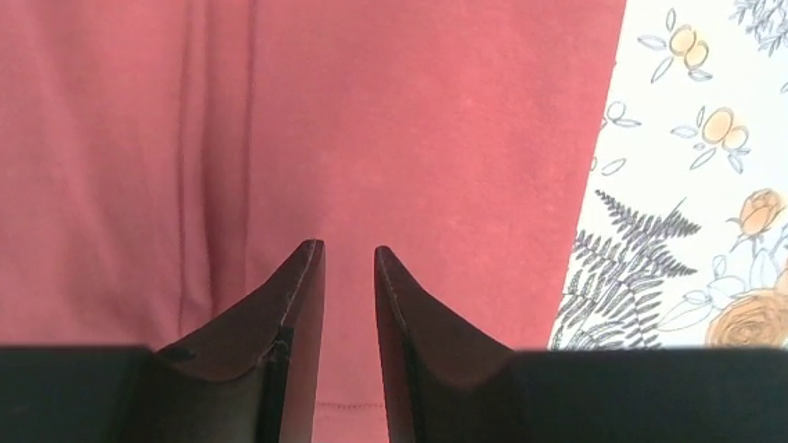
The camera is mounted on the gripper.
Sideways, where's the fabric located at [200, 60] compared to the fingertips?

It comes to 0.046 m left.

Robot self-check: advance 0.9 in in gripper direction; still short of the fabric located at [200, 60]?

Yes

